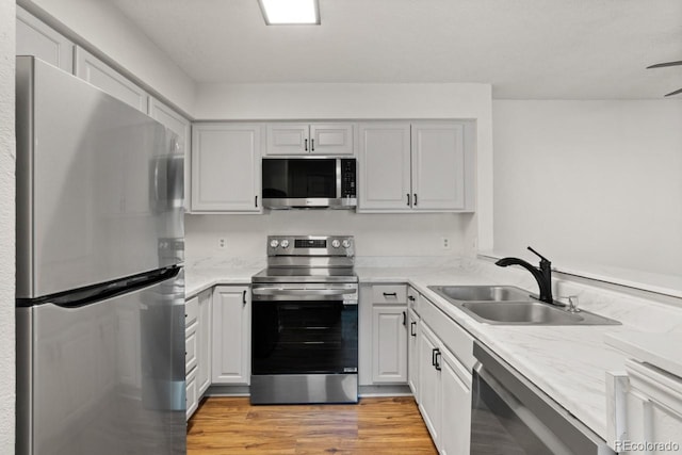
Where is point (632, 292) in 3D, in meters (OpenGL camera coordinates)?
(1.07, -0.24, -1.40)

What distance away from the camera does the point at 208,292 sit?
262 centimetres

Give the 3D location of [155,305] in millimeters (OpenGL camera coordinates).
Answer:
(-565, -236, -1160)

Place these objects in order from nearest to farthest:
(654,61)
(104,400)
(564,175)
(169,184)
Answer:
(104,400) < (169,184) < (654,61) < (564,175)

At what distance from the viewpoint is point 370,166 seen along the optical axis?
3039mm

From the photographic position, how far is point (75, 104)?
818 mm

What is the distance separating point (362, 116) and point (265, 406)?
7.36 feet

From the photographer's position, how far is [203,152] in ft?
10.0

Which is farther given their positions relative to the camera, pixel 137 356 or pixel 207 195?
pixel 207 195

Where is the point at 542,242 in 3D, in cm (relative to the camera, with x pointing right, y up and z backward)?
(181, -13, -343)

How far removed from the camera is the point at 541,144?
345 centimetres

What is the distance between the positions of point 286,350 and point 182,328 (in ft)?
4.36

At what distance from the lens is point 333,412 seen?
99.4 inches

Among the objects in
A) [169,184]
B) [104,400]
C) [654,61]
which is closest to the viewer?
[104,400]

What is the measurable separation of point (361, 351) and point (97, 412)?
2076mm

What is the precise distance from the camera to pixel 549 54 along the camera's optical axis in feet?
8.27

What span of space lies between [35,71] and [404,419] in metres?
2.51

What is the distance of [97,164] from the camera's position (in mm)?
887

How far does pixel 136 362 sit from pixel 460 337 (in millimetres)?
1140

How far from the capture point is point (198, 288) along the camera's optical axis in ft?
7.68

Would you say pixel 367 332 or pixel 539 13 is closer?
pixel 539 13

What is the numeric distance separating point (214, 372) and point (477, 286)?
6.21ft

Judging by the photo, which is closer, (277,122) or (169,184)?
(169,184)
